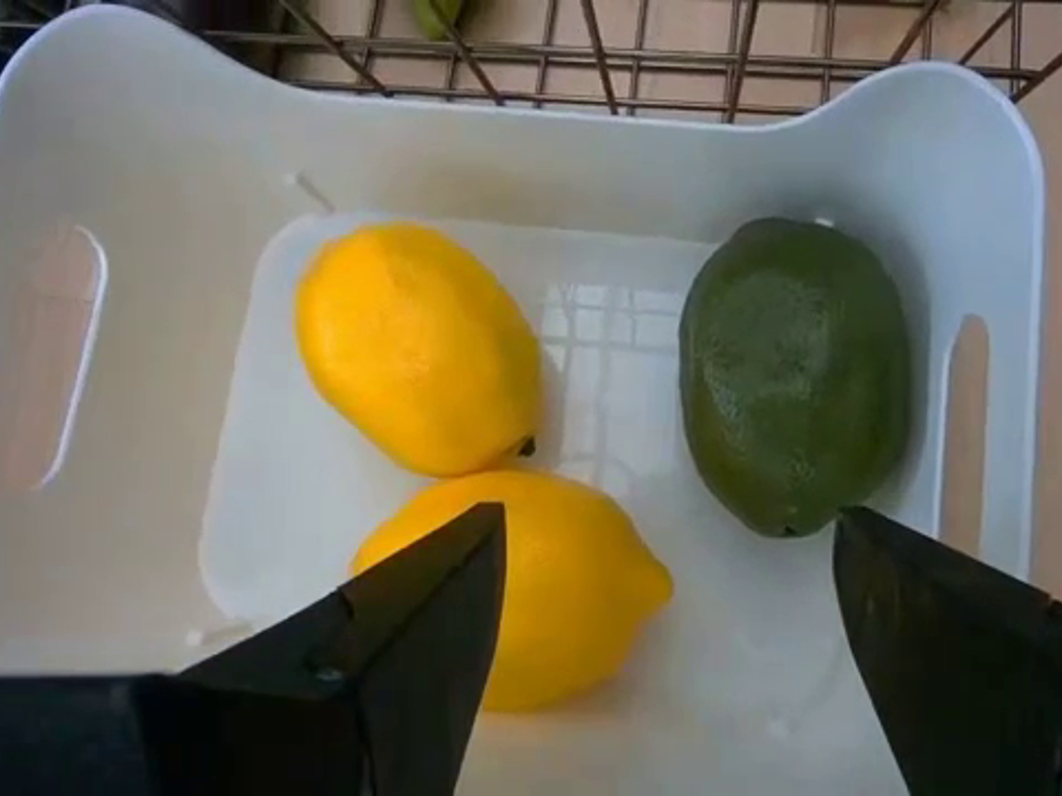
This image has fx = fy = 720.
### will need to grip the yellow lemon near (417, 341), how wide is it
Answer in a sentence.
The yellow lemon near (417, 341) measures 65mm across.

